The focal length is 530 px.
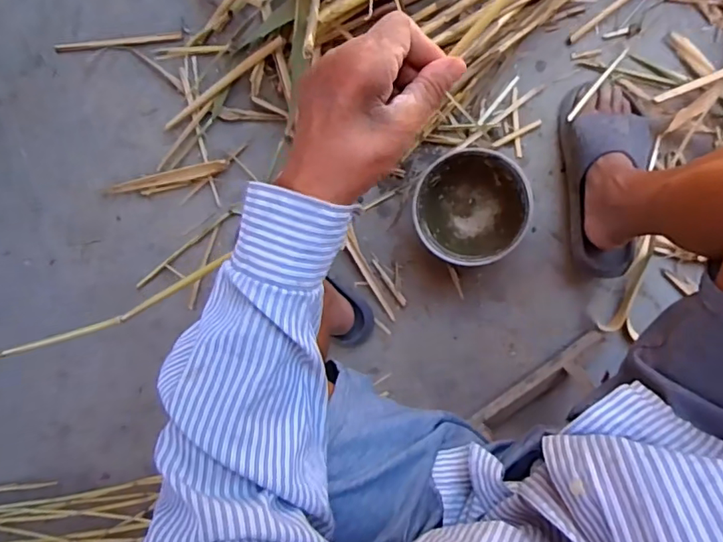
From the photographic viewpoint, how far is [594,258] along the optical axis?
750 millimetres

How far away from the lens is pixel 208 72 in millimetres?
856

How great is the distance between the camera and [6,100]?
94.2 centimetres

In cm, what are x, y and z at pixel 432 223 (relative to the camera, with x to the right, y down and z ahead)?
(10.8, -7.2, 80.0)

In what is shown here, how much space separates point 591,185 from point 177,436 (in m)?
0.601

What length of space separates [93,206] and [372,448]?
0.721 meters

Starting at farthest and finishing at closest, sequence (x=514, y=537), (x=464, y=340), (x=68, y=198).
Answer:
(x=68, y=198)
(x=464, y=340)
(x=514, y=537)

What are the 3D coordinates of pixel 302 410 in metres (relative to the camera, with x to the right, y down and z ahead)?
(-0.040, 0.095, 0.356)

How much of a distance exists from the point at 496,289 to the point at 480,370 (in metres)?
0.133

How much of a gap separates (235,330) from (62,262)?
31.74 inches

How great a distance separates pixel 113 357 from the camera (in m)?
0.983

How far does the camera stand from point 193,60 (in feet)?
2.811

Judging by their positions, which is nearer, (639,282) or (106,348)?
(639,282)

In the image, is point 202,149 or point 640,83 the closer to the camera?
point 640,83

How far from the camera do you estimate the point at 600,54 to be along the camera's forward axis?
755 millimetres

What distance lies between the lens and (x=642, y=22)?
0.745 meters

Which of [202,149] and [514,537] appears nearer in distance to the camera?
[514,537]

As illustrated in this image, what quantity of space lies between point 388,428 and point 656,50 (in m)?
0.661

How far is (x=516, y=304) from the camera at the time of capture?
0.815 m

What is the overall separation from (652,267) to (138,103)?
86.0 cm

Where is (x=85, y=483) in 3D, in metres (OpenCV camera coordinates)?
(-0.521, 0.402, 0.990)

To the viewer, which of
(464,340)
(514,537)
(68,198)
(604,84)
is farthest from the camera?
(68,198)

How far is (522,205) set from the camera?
0.762 m
